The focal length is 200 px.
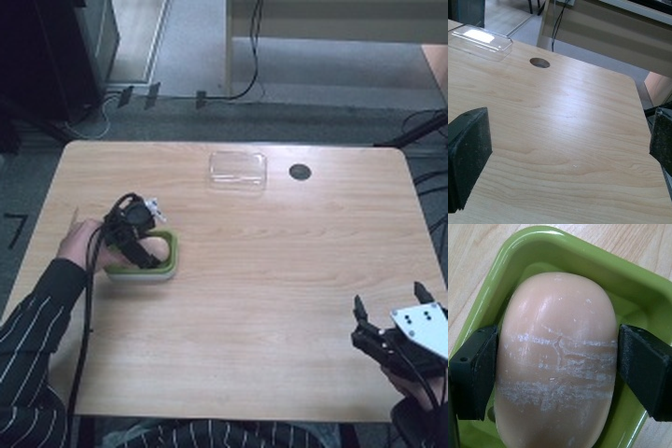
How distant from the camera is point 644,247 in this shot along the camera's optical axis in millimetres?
126

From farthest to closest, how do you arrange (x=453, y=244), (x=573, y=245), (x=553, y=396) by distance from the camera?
(x=453, y=244) → (x=573, y=245) → (x=553, y=396)

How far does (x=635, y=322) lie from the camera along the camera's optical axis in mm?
120

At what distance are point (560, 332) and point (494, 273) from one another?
1.86 inches

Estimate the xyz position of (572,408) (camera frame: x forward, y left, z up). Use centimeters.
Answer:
(7.3, -0.4, -2.6)

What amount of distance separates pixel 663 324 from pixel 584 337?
51 mm

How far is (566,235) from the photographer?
93mm

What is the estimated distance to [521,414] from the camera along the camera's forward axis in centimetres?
7.2

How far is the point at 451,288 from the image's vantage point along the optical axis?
0.120 meters

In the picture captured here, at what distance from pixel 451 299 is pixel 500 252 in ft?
0.170

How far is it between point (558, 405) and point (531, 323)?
0.100 ft

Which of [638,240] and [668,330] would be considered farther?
[638,240]

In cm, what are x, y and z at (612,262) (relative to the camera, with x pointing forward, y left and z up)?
(9.6, -2.4, 3.4)

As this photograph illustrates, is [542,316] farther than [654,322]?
No

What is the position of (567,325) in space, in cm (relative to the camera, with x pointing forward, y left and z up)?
(7.2, -0.2, 0.4)

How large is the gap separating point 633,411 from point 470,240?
0.133 meters

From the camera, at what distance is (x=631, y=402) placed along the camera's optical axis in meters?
0.101

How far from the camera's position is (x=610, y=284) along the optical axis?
0.365 feet

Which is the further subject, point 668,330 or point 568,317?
point 668,330

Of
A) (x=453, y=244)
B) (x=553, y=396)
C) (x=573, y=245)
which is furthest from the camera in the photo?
(x=453, y=244)

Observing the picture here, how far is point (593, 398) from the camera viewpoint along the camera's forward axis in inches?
2.97

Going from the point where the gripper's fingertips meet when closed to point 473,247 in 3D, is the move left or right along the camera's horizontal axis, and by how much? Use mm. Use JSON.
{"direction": "left", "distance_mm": 51}

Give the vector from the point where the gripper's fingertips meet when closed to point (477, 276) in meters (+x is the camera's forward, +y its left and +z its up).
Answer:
(0.009, 0.049, 0.039)

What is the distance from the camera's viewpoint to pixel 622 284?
0.108 meters

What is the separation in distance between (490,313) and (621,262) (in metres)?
0.065

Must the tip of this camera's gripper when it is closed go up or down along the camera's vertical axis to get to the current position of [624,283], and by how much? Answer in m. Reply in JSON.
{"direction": "up", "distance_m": 0.028}

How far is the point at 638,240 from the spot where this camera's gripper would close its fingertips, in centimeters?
7.8
